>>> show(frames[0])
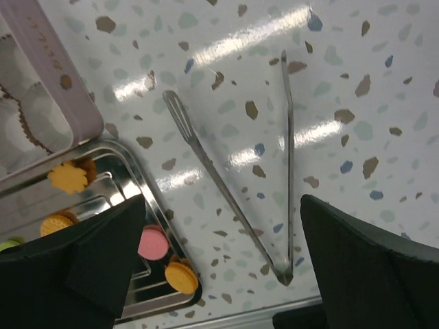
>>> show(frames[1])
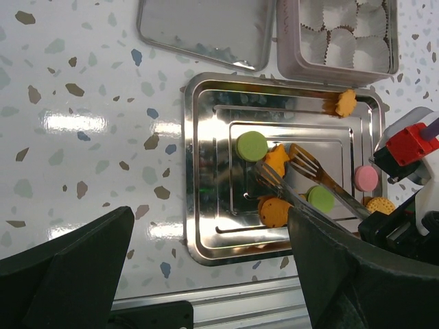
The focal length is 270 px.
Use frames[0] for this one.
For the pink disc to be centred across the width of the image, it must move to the right.
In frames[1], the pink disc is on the right.
